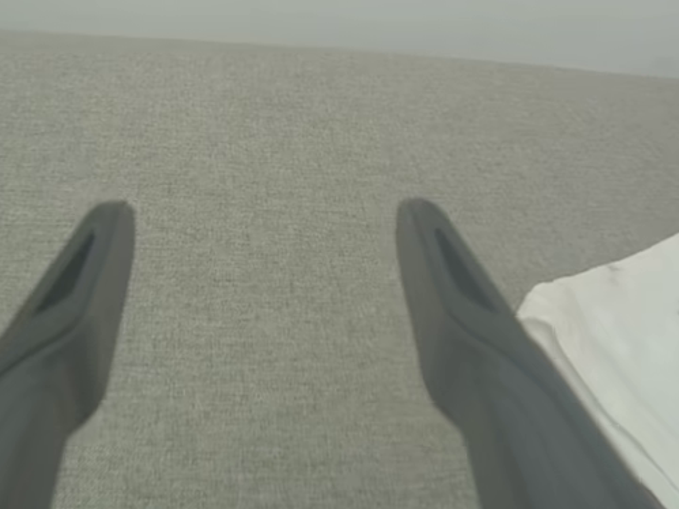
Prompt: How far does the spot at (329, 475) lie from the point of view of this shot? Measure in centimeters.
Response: It's roughly 21.4 cm from the lens.

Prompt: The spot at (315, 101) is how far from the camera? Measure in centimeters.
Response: Somewhere near 38.0 cm.

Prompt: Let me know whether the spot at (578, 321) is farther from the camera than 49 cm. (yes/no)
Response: no

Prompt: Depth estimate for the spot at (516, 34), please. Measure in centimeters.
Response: Maybe 63.4 cm.

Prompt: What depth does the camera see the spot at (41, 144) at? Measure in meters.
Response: Looks like 0.305 m.

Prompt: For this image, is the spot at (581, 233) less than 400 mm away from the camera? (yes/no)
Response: yes

